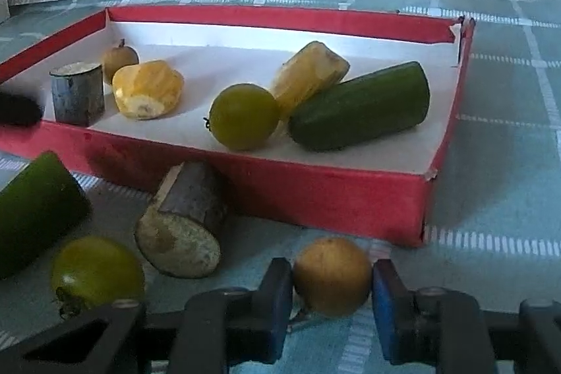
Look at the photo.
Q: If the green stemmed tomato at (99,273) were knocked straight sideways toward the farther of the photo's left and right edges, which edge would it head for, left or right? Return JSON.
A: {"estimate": "right"}
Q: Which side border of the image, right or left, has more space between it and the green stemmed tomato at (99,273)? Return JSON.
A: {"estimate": "right"}
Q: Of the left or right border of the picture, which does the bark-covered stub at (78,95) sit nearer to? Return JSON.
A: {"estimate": "left"}
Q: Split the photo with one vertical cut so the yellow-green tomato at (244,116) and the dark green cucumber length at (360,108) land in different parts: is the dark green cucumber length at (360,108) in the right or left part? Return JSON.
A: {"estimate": "right"}
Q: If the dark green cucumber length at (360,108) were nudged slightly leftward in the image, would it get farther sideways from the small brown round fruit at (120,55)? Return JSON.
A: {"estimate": "no"}
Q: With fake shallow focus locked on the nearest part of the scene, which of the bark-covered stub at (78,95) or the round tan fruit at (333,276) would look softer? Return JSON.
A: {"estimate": "the bark-covered stub"}
